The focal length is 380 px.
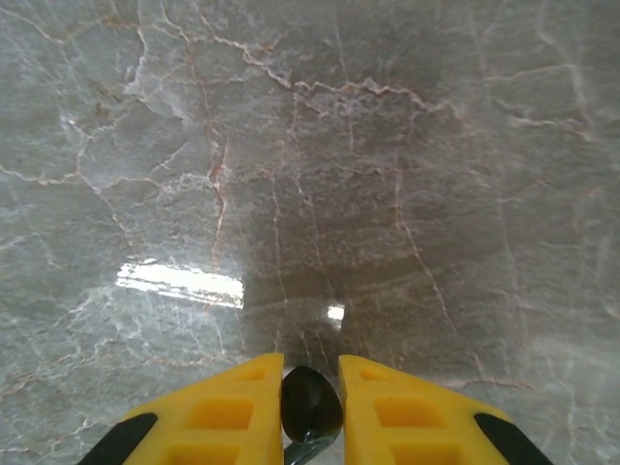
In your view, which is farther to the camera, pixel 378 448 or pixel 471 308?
pixel 471 308

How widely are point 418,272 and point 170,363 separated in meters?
0.070

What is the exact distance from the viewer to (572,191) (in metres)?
0.075

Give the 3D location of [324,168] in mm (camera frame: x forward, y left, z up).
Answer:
(79, -2, 13)

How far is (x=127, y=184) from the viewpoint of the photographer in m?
0.085

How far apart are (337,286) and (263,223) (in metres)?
0.023

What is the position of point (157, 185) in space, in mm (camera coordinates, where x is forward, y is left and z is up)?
(84, 35, 10)

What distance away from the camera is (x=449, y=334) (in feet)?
0.296

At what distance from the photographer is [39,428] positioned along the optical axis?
11.9 cm

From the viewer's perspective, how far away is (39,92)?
7.9 cm

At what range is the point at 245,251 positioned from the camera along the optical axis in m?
0.088

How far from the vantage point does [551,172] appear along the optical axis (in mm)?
74

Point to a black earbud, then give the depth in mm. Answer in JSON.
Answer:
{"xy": [311, 405], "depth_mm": 87}

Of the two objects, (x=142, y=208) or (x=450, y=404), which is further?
(x=142, y=208)

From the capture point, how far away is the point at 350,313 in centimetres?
9.1

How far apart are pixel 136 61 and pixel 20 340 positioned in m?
0.086

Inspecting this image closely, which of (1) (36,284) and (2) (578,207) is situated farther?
(1) (36,284)

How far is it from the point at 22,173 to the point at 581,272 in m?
0.127
